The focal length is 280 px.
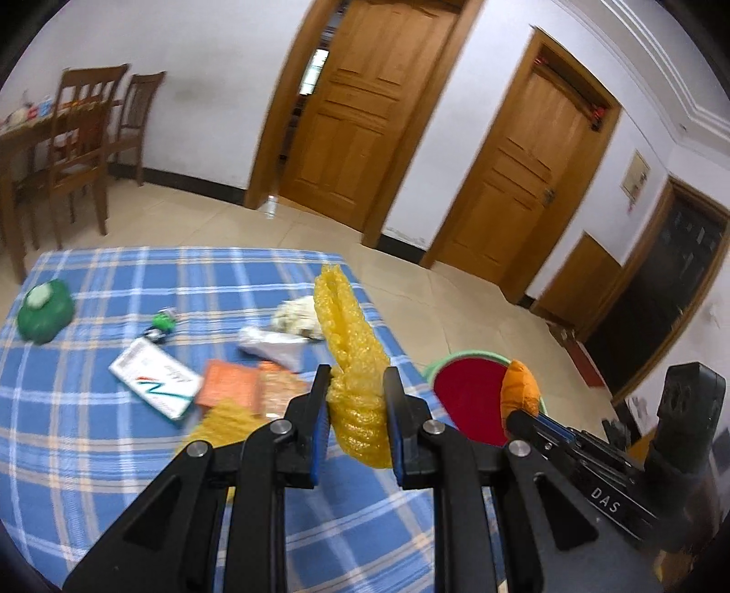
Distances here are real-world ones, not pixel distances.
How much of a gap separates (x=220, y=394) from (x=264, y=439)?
5.60 inches

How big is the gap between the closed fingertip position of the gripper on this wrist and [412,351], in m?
1.155

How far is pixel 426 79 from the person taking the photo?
138.2cm

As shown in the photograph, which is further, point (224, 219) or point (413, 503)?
point (224, 219)

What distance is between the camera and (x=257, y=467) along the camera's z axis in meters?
0.060

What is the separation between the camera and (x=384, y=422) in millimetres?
103

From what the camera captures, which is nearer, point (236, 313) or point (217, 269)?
point (236, 313)

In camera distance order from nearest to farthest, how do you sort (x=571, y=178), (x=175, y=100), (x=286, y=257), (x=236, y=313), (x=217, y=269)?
(x=236, y=313), (x=217, y=269), (x=286, y=257), (x=175, y=100), (x=571, y=178)

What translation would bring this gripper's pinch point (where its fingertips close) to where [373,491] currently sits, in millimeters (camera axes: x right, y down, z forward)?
(11, 131, 74)

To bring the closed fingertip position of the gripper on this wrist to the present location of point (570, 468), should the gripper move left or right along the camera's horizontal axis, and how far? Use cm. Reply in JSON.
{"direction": "right", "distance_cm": 11.3}

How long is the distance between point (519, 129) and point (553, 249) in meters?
0.972

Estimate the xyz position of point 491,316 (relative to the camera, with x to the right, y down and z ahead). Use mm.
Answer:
(909, 104, 1830)

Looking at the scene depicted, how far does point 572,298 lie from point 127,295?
2.883 meters

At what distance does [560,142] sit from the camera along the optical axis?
1.528 meters

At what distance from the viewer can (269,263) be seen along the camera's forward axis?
0.414 metres

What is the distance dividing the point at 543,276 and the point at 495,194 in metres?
0.812

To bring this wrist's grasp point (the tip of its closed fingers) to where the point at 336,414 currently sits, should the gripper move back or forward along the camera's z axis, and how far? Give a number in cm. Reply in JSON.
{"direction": "back", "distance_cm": 2.5}

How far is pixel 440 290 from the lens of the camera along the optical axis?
183.0cm

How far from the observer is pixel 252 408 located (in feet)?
0.623

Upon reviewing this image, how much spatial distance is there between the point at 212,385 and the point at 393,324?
1.209m

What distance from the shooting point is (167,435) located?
174 millimetres

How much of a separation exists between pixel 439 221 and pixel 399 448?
1908 mm

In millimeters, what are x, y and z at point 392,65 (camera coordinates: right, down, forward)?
(206, -1610, 1405)

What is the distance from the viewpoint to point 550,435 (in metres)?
0.133

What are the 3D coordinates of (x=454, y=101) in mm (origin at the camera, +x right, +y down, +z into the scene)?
(563, -1219, 1320)

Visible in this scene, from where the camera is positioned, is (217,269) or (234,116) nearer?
(217,269)

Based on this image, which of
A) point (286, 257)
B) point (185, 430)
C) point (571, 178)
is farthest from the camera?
point (571, 178)
